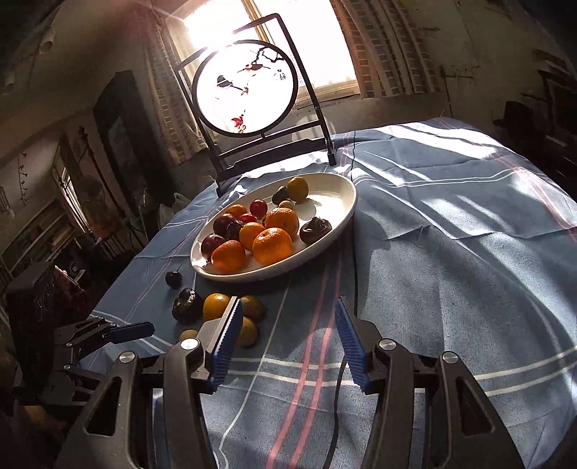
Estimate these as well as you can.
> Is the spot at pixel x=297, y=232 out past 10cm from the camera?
yes
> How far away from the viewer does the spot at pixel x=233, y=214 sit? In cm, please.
approximately 36.6cm
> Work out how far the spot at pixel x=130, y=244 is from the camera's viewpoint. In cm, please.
approximately 204.8cm
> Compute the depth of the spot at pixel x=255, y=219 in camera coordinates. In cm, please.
approximately 33.7cm
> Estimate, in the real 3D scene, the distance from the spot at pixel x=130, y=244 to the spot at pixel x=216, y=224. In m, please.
approximately 2.415m
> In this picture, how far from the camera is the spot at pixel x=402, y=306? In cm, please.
approximately 15.2cm
